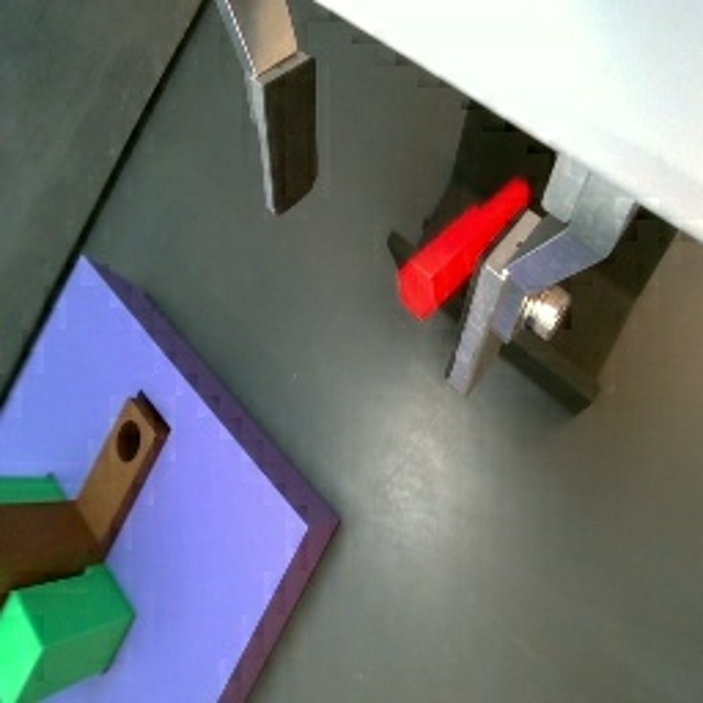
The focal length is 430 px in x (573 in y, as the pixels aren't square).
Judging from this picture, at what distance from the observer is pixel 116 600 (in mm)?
249

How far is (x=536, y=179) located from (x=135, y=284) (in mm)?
310

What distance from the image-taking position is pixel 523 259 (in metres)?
0.106

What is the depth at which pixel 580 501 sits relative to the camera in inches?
9.11

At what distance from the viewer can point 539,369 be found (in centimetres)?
21.7

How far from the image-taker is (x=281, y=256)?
12.53 inches

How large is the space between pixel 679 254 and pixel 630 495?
0.340ft

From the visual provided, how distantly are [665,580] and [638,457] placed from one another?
4.6cm

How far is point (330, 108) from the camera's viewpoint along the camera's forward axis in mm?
325

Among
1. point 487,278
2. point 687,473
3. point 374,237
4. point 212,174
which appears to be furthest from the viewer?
point 212,174

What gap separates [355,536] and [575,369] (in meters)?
0.146

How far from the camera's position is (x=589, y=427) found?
236 millimetres

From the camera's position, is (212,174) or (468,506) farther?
(212,174)

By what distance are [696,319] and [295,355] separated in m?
0.235

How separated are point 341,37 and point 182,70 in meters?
0.153

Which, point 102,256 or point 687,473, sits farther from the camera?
point 102,256

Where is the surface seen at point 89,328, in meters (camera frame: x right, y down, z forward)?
(-0.177, -0.014, 0.297)

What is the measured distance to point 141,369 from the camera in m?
0.276

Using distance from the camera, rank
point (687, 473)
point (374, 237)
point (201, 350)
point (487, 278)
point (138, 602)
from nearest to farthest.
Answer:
point (487, 278) < point (687, 473) < point (138, 602) < point (374, 237) < point (201, 350)

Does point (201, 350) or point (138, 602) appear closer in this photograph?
point (138, 602)

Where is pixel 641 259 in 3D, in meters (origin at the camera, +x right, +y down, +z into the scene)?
(0.156, -0.037, 0.222)

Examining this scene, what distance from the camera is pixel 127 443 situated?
26.9cm

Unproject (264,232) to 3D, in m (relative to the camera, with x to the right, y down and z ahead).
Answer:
(-0.059, -0.070, 0.327)
